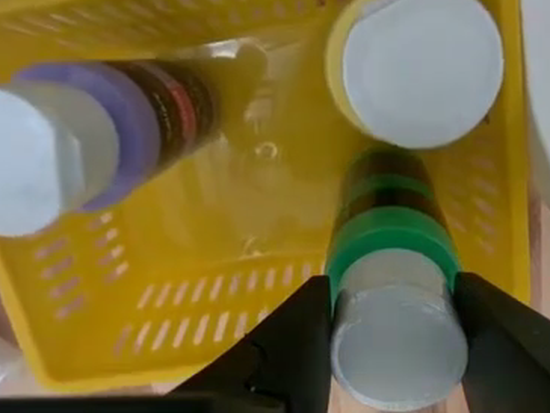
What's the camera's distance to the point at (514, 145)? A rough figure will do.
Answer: 12 centimetres.
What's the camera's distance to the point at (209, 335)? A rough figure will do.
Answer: 17 centimetres.
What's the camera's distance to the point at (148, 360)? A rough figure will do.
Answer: 16 centimetres.
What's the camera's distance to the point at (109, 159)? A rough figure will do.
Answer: 11 centimetres.
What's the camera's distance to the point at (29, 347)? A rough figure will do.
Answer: 16 centimetres.
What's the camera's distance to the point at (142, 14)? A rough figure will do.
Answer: 15 centimetres.
